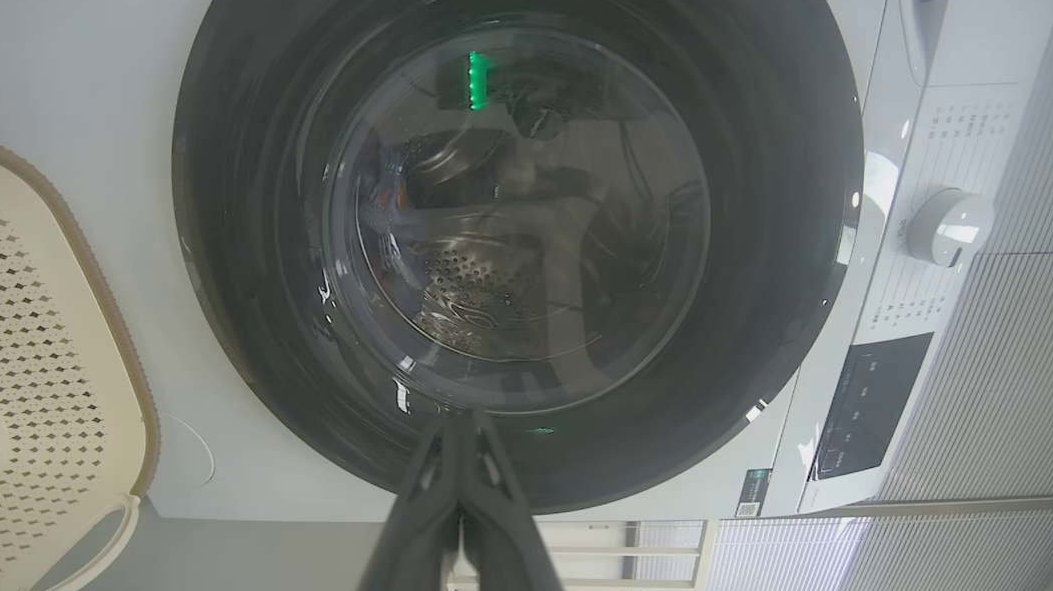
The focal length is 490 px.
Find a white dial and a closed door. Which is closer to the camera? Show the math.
White dial: pixel (948, 228), depth ~ 32.8 cm
Closed door: pixel (253, 286), depth ~ 36.7 cm
Depths: 32.8 < 36.7
Closer to the camera: white dial
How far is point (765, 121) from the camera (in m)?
0.29
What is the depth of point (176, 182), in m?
0.34
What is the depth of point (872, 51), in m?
0.29
